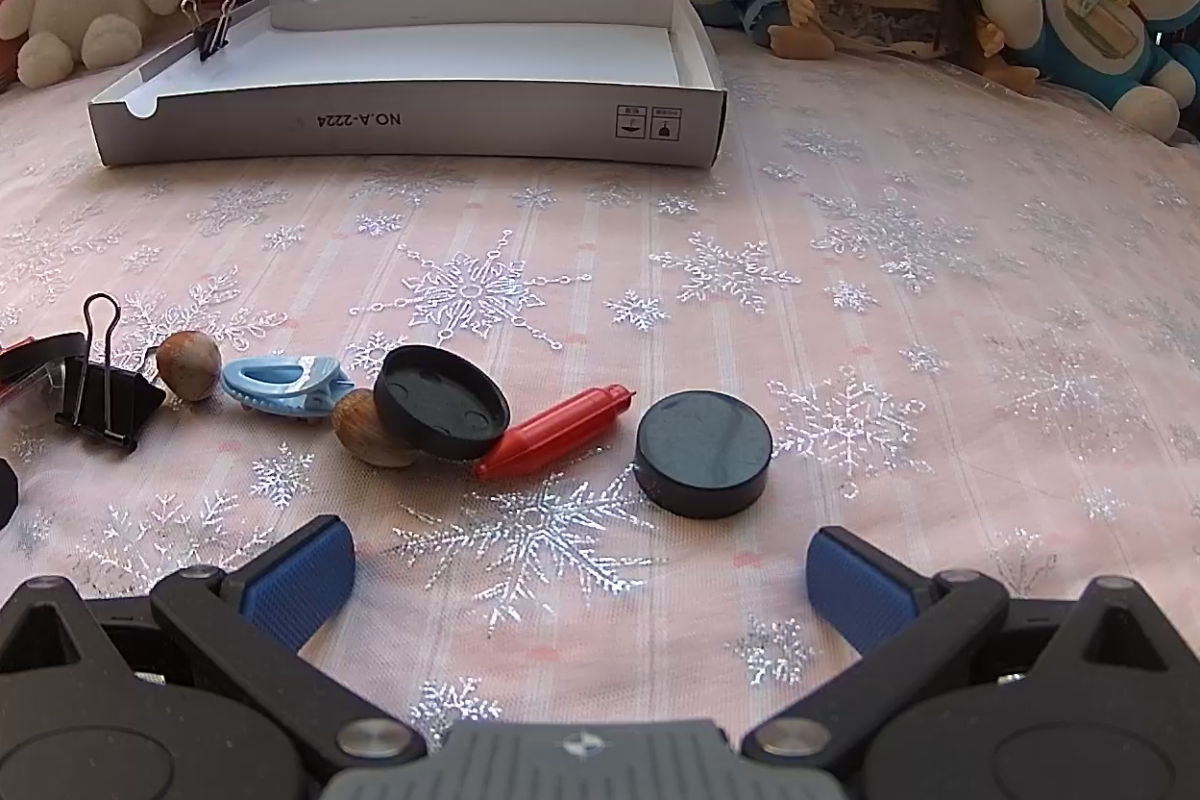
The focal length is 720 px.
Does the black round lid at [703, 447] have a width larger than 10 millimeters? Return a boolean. True
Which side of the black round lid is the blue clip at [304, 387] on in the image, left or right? Left.
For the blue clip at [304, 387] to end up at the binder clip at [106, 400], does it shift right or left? Left.
